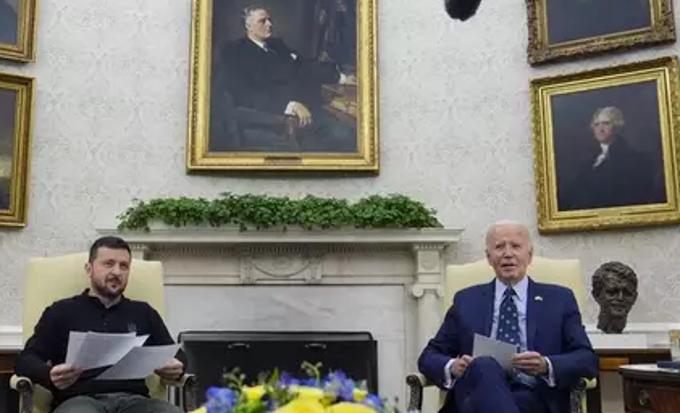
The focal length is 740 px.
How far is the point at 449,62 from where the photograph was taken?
20.1 ft

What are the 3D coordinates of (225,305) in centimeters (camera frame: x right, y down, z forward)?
(-86, 75, 552)

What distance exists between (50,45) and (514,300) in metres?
4.19

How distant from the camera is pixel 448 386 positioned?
10.3 feet

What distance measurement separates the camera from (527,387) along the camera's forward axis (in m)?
3.10

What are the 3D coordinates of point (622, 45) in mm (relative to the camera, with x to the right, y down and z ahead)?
(2079, -1185, 5682)

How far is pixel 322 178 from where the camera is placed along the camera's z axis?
234 inches

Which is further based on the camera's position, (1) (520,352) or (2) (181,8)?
(2) (181,8)

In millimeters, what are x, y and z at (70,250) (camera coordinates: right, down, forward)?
(-2048, 337, 5499)

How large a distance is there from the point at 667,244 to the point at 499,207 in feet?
3.91

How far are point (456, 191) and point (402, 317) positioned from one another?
111 centimetres

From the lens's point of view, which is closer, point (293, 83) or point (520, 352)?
point (520, 352)

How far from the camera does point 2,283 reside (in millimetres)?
5266

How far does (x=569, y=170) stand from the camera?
18.7 ft

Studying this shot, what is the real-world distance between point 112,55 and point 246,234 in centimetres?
190

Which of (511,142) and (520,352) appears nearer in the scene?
(520,352)

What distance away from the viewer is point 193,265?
5.49 metres

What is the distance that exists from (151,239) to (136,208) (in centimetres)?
28

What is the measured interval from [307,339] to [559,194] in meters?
2.18

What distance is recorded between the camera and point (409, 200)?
5.55m

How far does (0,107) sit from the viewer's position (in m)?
5.44
